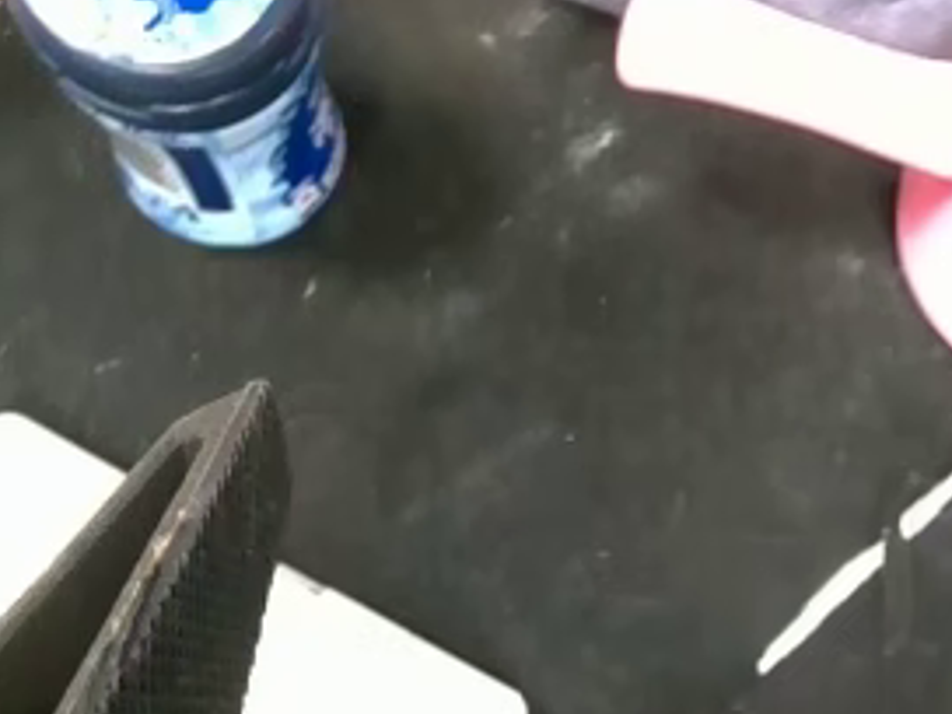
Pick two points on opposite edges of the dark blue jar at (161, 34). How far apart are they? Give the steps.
True size ≈ 4.4 cm
Edge pixels: (40, 55), (319, 9)
Size in pixels = sqrt((319 - 40)^2 + (55 - 9)^2) = 283 px
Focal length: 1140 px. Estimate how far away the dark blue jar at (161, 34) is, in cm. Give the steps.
Depth = focal length * true size / size in pixels = 1140 * 4.4 / 283 = 17.7 cm
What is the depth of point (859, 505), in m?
0.27
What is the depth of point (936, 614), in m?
0.26
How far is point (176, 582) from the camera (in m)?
0.09
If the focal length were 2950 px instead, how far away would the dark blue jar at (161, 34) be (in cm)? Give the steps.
Depth = focal length * true size / size in pixels = 2950 * 4.4 / 283 = 45.9 cm
